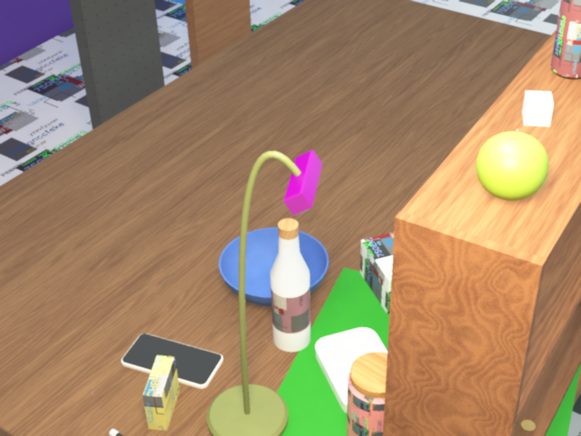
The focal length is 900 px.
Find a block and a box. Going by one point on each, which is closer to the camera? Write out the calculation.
Block: pixel (537, 108), depth ≈ 105.0 cm
Box: pixel (161, 392), depth ≈ 127.2 cm
Depths: 105.0 < 127.2
Closer to the camera: block
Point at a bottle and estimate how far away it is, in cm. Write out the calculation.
Pixel: (290, 291)
Edges: (271, 285), (309, 284)
Span in the image = √((309 - 271)² + (285 - 284)²) = 38 px
Actual span ≈ 5.7 cm
Distance from the camera = focal length × actual span / span in the image = 900 × 5.7 / 38 = 135.0 cm
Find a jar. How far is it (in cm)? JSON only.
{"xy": [367, 394], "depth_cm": 117.3}
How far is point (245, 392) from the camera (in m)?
1.279
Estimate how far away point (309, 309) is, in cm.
140.2
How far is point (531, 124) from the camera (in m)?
1.064
